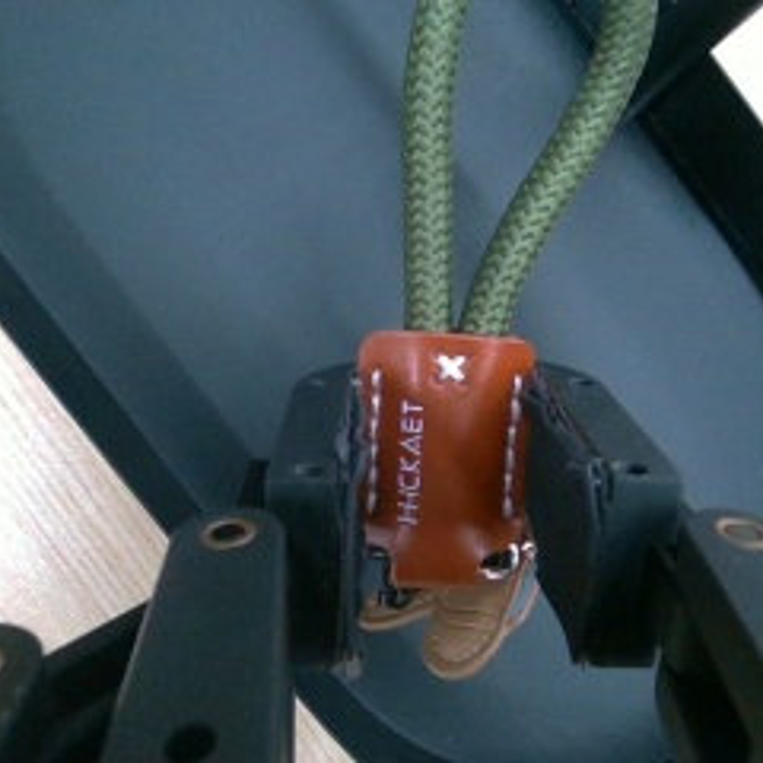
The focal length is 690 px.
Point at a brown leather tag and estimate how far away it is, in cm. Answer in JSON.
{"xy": [443, 379], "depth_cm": 8.7}
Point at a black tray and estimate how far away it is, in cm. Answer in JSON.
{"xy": [135, 151], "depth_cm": 16.8}
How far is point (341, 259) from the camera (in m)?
0.172
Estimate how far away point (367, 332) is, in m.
0.172
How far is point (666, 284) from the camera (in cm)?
17.4
